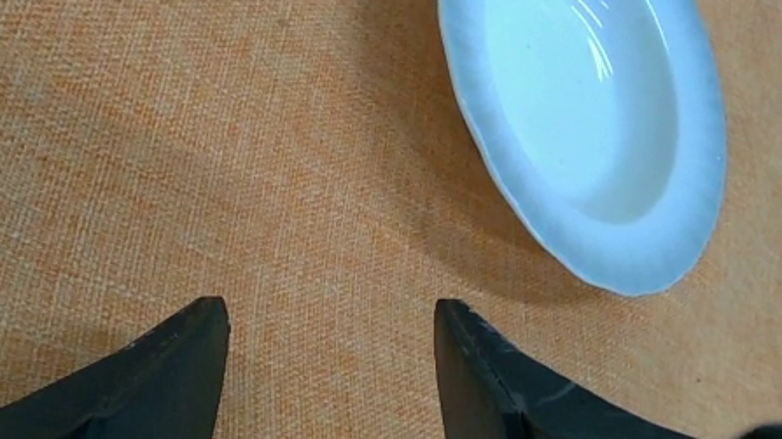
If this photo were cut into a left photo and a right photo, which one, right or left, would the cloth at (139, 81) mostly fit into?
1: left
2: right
1
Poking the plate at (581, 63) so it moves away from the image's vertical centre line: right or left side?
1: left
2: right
1
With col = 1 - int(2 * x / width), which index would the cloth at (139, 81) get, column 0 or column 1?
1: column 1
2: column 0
1
